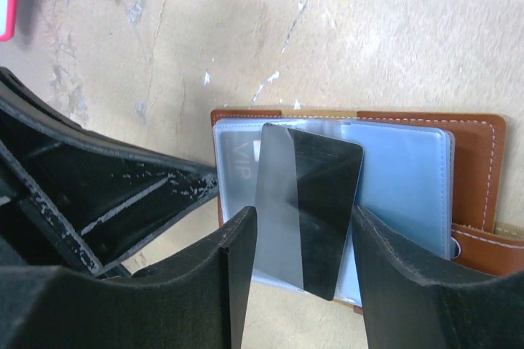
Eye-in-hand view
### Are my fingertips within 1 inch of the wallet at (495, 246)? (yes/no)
no

